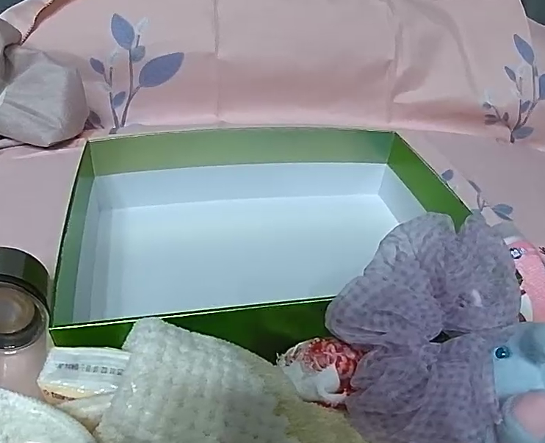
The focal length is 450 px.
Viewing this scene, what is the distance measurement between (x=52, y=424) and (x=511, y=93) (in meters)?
0.71

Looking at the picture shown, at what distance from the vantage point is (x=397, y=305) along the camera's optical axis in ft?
0.60

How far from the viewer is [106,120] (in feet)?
1.84

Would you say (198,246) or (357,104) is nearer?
(198,246)

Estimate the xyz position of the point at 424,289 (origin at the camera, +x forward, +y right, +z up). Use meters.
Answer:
(0.190, 0.067, -0.028)

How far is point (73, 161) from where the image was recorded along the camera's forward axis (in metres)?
0.44

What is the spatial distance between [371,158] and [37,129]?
1.138 ft

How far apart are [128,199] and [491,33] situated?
0.59 m

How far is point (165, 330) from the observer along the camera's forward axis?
16.2cm

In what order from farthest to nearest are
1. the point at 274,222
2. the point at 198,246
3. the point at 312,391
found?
the point at 274,222, the point at 198,246, the point at 312,391

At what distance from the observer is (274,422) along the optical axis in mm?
157

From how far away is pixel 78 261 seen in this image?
0.26 meters

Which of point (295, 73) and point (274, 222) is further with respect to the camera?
point (295, 73)

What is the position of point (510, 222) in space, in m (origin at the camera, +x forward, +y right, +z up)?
(0.429, 0.248, 0.010)

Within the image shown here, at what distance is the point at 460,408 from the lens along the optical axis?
0.16m

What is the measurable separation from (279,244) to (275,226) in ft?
0.08

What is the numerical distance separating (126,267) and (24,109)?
10.44 inches

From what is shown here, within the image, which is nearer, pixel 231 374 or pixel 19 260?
pixel 231 374

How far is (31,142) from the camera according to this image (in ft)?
1.46

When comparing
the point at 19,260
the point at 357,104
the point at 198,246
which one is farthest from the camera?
the point at 357,104

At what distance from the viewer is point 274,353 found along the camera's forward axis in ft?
0.74

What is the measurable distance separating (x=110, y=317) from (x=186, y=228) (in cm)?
10.5

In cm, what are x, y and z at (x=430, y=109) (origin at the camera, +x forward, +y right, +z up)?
(62.5, 22.9, 17.2)
